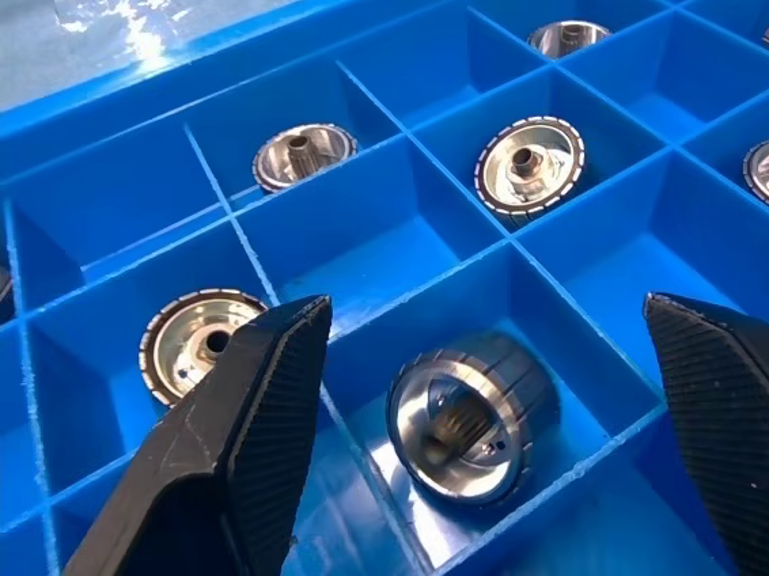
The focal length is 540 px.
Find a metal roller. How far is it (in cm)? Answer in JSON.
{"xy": [472, 406], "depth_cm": 12.2}
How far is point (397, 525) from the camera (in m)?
0.102
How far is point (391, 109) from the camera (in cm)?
21.2
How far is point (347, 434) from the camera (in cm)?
11.4
